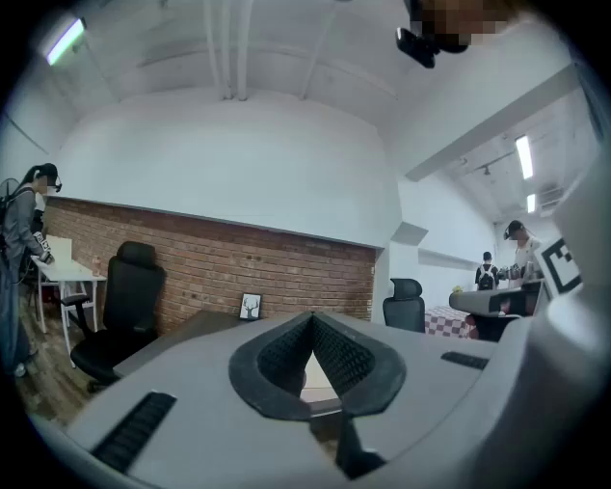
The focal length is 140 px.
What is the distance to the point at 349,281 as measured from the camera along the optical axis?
1.204 meters

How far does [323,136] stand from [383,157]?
0.727 metres

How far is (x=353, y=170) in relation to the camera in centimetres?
121.9

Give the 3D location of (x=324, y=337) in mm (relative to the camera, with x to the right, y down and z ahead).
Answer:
(13, 63, 89)

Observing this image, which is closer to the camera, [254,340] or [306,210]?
[254,340]

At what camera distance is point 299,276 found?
1109 millimetres

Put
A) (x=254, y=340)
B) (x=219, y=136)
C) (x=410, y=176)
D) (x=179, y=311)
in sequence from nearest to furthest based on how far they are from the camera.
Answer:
(x=254, y=340) < (x=179, y=311) < (x=219, y=136) < (x=410, y=176)

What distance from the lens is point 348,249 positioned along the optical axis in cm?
124.4

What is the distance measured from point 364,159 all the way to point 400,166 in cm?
36.5

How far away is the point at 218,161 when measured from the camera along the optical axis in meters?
0.937

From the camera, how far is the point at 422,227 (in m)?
1.071

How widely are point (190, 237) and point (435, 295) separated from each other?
2704mm

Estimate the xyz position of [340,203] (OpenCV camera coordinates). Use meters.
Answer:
(0.285, -0.338, 1.131)

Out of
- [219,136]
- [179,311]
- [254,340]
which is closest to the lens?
[254,340]

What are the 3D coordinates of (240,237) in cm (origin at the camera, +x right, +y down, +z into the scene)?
(-49.1, -5.0, 104.1)

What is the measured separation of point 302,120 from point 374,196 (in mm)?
1049

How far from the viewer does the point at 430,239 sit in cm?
131.9

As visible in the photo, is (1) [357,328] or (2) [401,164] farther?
(2) [401,164]

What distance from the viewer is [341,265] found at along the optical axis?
3.958ft

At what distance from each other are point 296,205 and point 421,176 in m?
1.237

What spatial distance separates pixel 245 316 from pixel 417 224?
5.070 ft

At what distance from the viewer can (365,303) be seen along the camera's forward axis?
1210 millimetres

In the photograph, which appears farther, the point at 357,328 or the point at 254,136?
the point at 254,136
